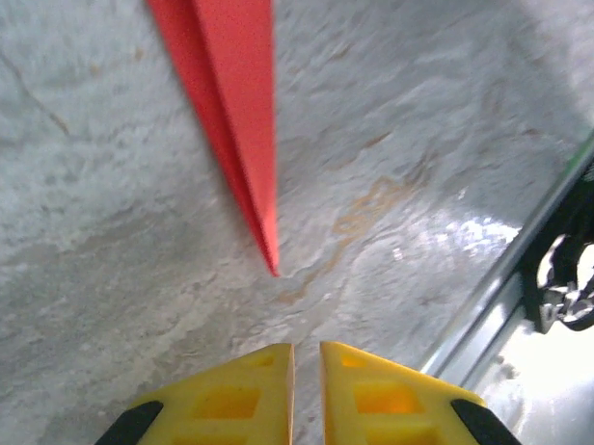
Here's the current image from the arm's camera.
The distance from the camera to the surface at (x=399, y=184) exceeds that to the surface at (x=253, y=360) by 1.9 inches.
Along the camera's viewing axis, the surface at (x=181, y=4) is 2.9 inches out.
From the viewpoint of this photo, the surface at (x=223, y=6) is 3.1 inches away.
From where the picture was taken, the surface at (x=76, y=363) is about 3.1 inches away.
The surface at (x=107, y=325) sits 3.2 inches from the camera.
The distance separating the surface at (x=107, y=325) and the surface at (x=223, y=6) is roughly 2.8 inches.
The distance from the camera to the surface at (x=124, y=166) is 2.9 inches.
